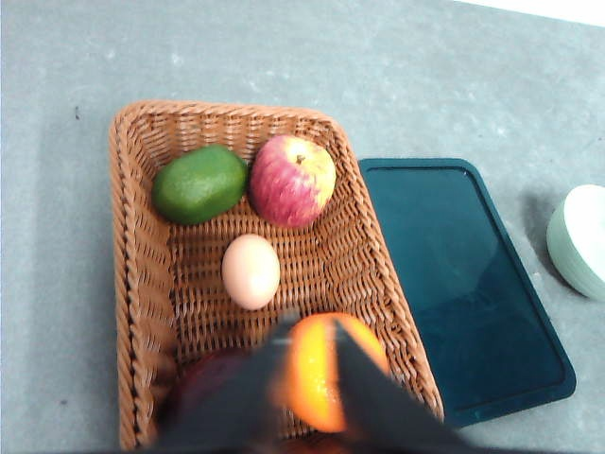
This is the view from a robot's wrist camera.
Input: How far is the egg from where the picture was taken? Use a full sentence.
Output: From where the picture was taken, the egg is about 31.9 cm away.
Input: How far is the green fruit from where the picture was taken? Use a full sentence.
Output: From where the picture was taken, the green fruit is about 32.3 cm away.
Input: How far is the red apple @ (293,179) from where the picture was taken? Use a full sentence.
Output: From where the picture was taken, the red apple @ (293,179) is about 33.2 cm away.
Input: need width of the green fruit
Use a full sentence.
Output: For the green fruit, the width is 5.0 cm.
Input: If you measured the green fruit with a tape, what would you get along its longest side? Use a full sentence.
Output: Measured along its longest side, the green fruit is about 7.8 cm.
